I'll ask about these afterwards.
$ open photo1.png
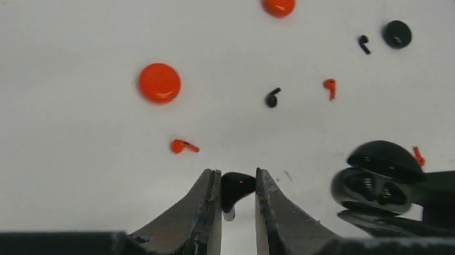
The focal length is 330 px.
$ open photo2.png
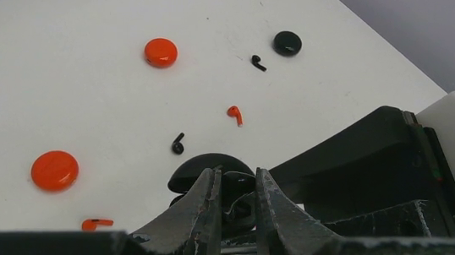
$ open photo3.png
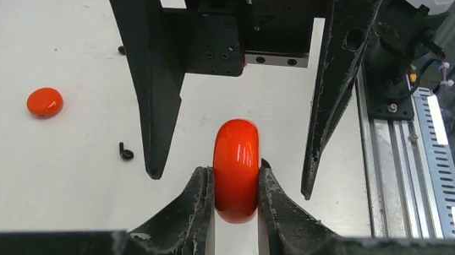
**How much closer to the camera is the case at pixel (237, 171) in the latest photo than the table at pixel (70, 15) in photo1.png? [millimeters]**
257 mm

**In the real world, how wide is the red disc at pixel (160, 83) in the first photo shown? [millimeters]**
Roughly 49 mm

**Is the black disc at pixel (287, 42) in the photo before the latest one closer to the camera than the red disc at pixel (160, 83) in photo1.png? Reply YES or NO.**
NO

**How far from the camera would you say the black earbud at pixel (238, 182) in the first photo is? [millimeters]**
Roughly 146 mm

